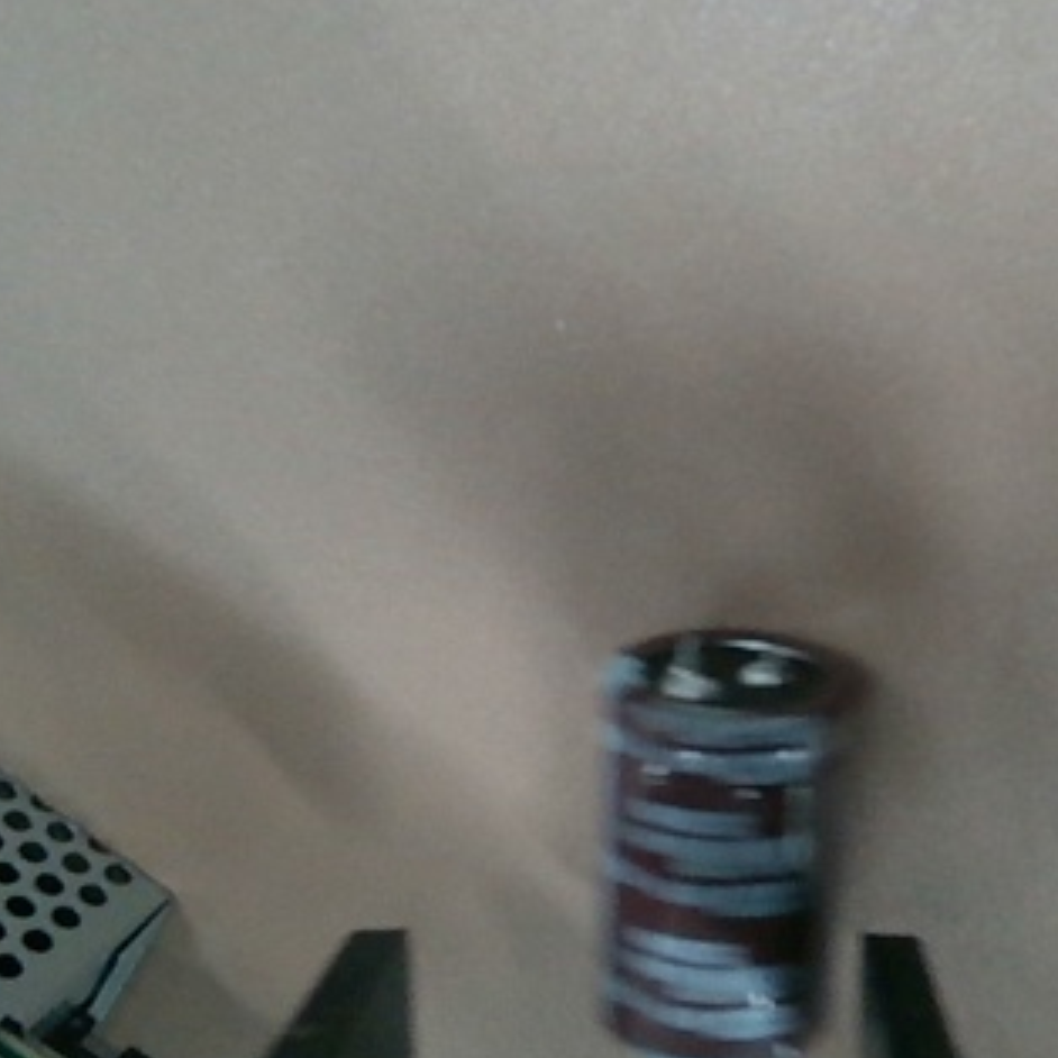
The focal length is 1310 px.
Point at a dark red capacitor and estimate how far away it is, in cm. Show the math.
Pixel: (719, 850)
Endpoints: (605, 852), (831, 855)
Apparent size = sqrt((831 - 605)**2 + (855 - 852)**2) = 226 px
Physical size ~ 2.7 cm
Distance from the camera = focal length * physical size / apparent size = 1310 * 2.7 / 226 = 15.7 cm
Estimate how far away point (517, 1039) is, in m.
0.191
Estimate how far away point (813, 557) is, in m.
0.162
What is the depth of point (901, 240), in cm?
15.0
